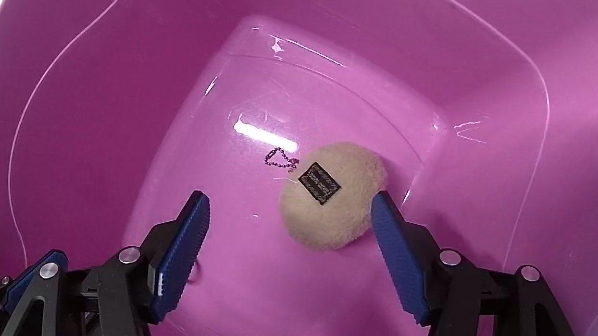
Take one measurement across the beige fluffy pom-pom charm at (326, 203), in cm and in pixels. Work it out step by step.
True size ~ 7.3 cm
Edges: (310, 247), (350, 142)
Apparent size = sqrt((350 - 310)**2 + (247 - 142)**2) = 112 px
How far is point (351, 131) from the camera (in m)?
0.228
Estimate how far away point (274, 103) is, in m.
0.240
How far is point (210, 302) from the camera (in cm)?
23.0
